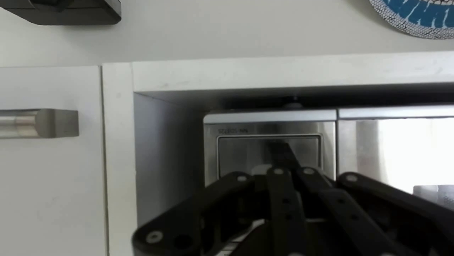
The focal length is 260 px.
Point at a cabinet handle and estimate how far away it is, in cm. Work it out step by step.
Location: (39, 123)
Edge pixels: (39, 109), (39, 138)
Span in pixels = 138 - 109 = 29 px
Physical span ≈ 1.5 cm
Distance = focal length × physical span / span in pixels = 260 × 1.5 / 29 = 13.4 cm
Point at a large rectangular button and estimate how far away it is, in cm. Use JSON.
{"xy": [234, 153], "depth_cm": 17.1}
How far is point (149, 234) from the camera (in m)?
0.085
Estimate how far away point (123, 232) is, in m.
0.167
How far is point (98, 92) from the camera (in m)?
0.165
